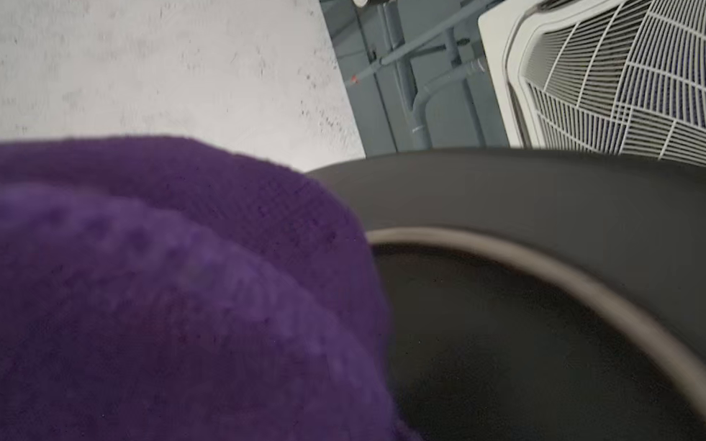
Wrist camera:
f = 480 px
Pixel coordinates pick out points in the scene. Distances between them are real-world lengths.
range pixel (x=221, y=25) to pixel (x=699, y=73) ... 121.5 cm
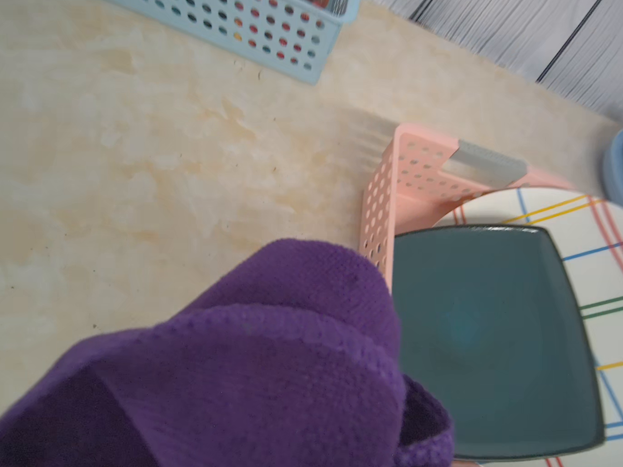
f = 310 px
range pixel (x=400, y=194) to pixel (x=440, y=181) ... 4.1 cm
